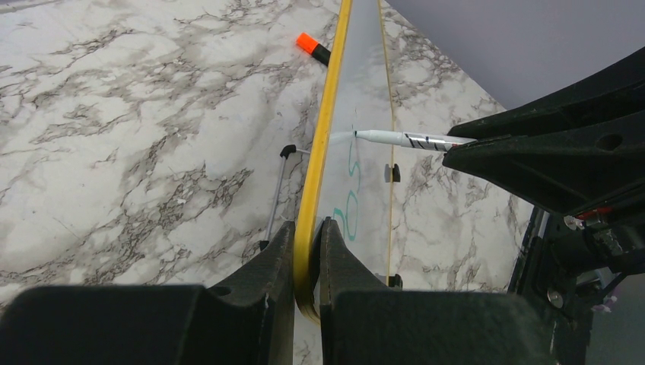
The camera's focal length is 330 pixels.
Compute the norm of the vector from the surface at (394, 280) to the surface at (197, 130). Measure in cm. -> 30.5 cm
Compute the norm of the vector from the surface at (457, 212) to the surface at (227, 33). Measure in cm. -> 44.9 cm
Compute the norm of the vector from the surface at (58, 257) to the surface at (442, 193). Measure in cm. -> 48.5 cm
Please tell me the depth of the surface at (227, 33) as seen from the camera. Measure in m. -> 0.498 m
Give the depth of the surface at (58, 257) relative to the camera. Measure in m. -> 0.290 m
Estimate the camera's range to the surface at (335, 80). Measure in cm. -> 17.3 cm
